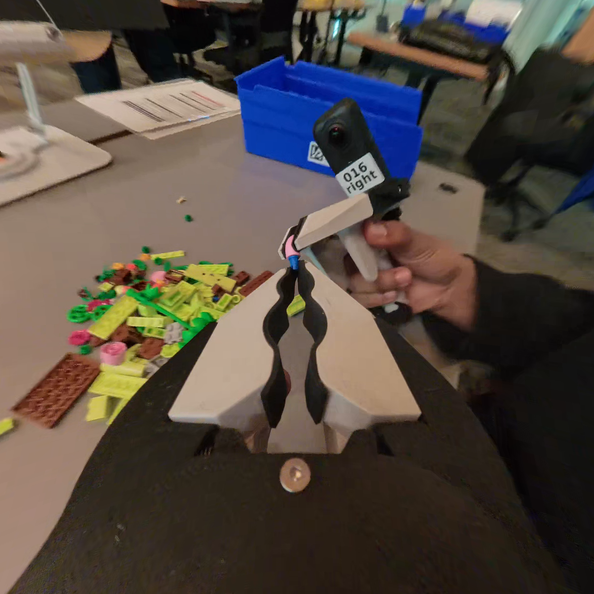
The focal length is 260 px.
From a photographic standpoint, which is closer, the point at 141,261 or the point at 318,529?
the point at 318,529

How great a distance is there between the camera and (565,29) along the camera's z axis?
140.18 inches

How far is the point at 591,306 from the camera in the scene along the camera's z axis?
0.23 meters

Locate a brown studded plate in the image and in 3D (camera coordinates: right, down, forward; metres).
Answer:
(58,389), at (-0.175, 0.068, 0.192)

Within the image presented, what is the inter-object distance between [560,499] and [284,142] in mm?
501

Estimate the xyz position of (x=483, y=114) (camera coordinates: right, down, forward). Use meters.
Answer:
(2.432, -2.376, 3.350)

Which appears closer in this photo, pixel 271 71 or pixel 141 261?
pixel 141 261

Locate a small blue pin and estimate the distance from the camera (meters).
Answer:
(293, 262), 0.138 meters

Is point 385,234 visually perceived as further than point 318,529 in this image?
Yes

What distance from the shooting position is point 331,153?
0.818ft

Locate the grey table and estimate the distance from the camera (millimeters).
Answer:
(224,190), 383 millimeters

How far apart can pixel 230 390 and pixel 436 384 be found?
0.06 metres

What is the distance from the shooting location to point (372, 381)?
7.3 cm

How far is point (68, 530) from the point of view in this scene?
4.6 cm

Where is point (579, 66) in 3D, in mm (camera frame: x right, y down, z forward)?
(1737, -1415, 1572)

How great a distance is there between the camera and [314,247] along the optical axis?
184 millimetres

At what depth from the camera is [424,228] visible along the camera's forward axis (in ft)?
1.29

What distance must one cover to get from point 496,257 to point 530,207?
826mm

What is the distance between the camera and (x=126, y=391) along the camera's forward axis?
0.627ft

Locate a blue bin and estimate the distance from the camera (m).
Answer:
[291, 123], 0.400 m
